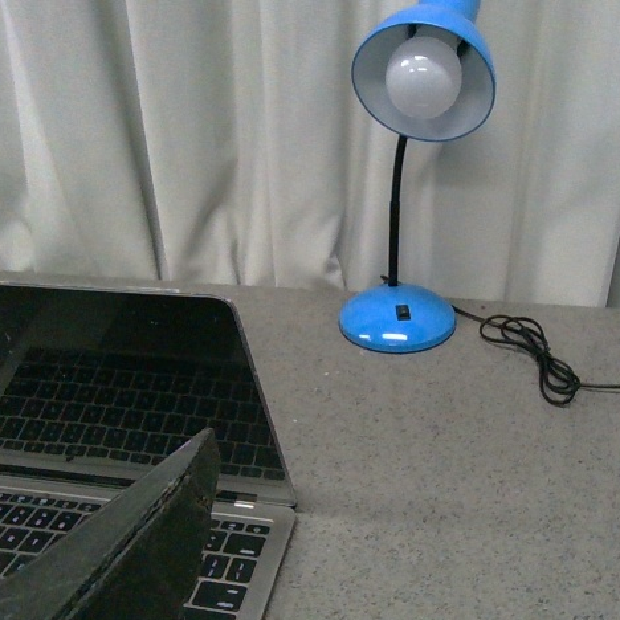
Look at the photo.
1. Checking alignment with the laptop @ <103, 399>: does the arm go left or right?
Left.
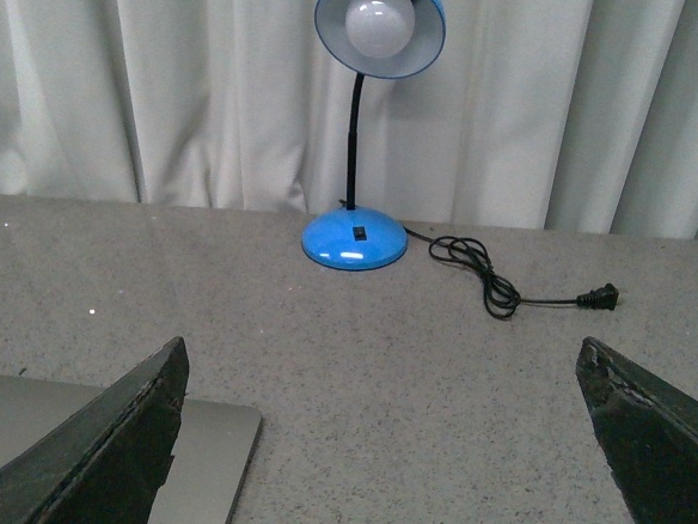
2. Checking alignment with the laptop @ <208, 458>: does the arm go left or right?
Left.
